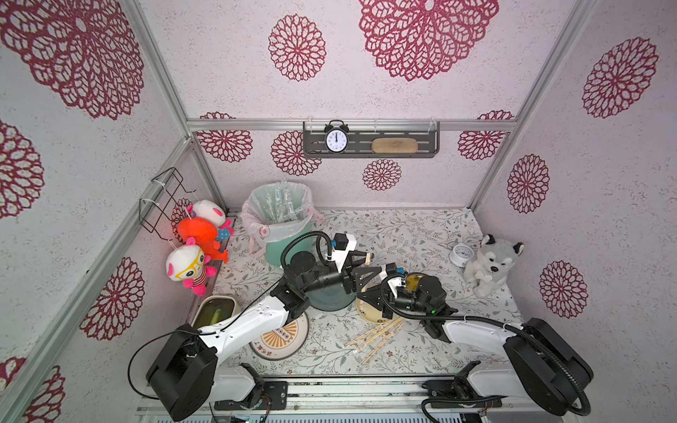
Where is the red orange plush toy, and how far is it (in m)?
(211, 245), 0.982 m
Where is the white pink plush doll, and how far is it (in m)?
(224, 226), 1.030 m
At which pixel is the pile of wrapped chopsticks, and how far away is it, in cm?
(364, 345), 84.5 cm
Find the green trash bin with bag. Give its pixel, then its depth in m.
(273, 210), 0.944 m
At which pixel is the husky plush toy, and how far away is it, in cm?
(488, 270), 85.6 cm
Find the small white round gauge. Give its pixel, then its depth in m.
(461, 253), 1.031 m
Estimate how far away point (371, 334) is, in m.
0.872
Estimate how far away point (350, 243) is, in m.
0.602
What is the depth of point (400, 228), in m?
1.172
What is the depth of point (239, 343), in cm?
49.2
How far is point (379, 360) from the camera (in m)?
0.822
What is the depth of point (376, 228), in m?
1.173
